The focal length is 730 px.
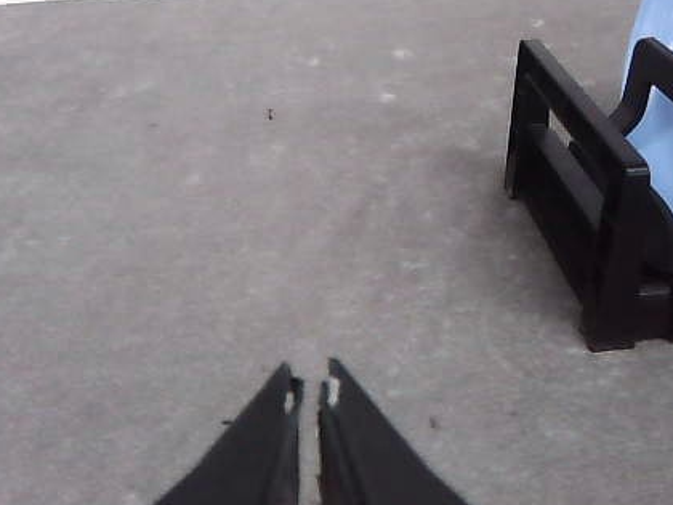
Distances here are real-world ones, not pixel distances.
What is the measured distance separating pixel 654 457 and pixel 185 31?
48.2cm

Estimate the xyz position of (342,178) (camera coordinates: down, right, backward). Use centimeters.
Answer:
(-4.0, 0.3, -38.9)

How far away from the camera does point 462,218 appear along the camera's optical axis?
355mm

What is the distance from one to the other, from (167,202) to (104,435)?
15.0 cm

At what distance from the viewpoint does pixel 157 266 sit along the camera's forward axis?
0.336 metres

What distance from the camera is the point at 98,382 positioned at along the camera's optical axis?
0.280 meters

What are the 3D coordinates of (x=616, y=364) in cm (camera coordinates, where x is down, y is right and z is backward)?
(4.1, 10.3, -27.7)

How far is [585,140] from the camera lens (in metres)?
0.267

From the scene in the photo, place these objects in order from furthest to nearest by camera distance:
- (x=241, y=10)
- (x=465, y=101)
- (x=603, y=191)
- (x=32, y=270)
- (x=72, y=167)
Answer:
1. (x=241, y=10)
2. (x=465, y=101)
3. (x=72, y=167)
4. (x=32, y=270)
5. (x=603, y=191)

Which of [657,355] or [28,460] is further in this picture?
[657,355]

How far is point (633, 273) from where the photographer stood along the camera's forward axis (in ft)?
0.865

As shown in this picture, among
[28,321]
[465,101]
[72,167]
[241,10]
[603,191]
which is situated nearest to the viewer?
[603,191]

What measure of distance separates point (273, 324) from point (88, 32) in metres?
0.412

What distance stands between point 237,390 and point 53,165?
21.7cm

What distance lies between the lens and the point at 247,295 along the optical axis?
31.6cm

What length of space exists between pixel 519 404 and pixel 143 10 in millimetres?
523

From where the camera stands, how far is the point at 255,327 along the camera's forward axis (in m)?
0.300

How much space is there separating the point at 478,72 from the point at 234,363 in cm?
29.4

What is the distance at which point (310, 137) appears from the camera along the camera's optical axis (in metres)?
0.428

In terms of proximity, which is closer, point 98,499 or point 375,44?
point 98,499

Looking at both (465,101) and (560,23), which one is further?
(560,23)

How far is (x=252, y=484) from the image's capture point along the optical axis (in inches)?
3.38

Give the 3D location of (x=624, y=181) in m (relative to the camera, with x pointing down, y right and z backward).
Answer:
(-0.023, 0.093, -0.240)
